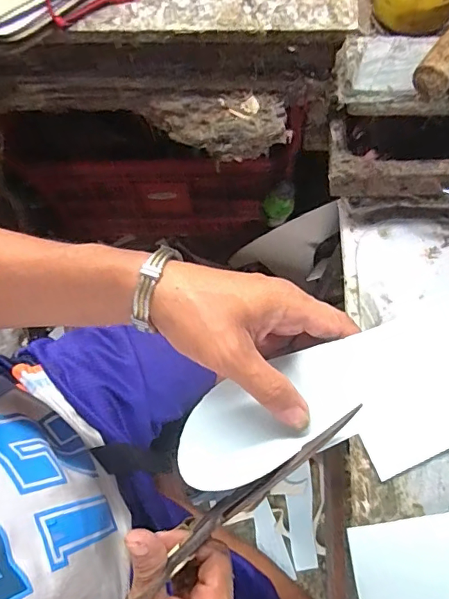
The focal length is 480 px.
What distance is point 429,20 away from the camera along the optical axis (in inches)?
20.33

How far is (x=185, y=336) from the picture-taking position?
29.5 centimetres

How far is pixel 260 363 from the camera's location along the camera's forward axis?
296 millimetres

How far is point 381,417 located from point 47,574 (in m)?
0.402

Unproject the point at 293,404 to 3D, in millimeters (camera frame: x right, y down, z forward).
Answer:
(45, 69, 302)

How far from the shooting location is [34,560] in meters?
0.314

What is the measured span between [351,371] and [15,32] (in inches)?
20.11

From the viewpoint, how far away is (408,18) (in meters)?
0.515

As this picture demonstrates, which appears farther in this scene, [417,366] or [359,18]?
[417,366]

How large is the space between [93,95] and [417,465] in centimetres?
58.8

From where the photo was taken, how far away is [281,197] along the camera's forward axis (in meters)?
0.812

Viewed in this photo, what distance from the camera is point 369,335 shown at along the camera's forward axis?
0.597 m

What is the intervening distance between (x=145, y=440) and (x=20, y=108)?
437mm

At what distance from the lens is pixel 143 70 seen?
1.876ft

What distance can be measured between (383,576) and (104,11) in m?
0.677

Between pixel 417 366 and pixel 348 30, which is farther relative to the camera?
pixel 417 366

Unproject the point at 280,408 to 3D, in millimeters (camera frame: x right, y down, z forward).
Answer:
(37, 72, 303)

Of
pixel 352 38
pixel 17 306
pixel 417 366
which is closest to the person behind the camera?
pixel 17 306

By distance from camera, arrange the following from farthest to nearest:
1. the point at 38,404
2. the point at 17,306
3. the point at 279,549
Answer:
the point at 279,549, the point at 38,404, the point at 17,306

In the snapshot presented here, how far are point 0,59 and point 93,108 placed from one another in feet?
0.347

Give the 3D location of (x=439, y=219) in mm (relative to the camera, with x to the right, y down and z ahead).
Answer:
(287, -104, 633)

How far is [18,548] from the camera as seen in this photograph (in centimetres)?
31.3
